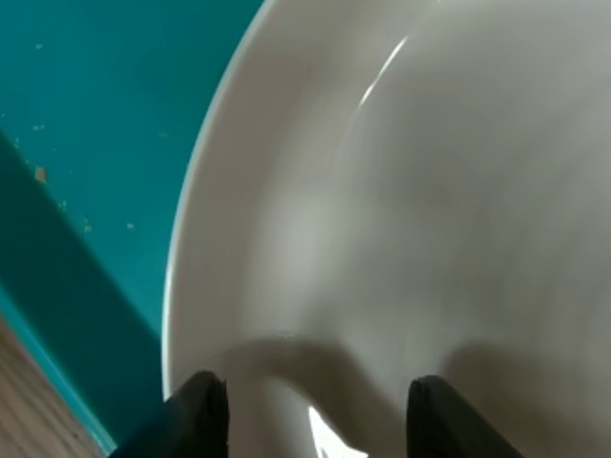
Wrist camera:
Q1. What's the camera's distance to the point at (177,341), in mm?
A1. Approximately 106 mm.

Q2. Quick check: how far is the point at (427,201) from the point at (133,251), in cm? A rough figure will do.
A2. Approximately 6 cm.

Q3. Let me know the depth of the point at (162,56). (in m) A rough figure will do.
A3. Approximately 0.12 m.

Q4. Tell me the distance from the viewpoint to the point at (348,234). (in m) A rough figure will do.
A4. Approximately 0.11 m.

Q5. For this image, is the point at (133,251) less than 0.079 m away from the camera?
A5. No.

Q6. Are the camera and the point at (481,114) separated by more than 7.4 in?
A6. No.

